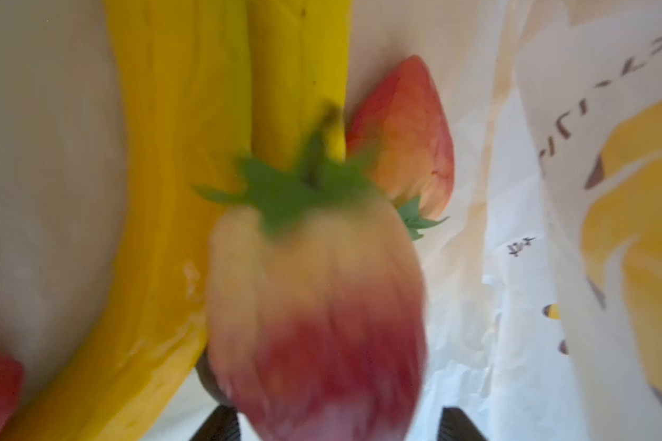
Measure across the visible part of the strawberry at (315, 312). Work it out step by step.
Real size ~ 4.6 cm
Edges: (207, 315), (423, 311)
Apparent size = sqrt((423 - 207)**2 + (315 - 311)**2) = 216 px
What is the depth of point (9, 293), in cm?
9.1
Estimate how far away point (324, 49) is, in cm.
9.3
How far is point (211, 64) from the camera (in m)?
0.077
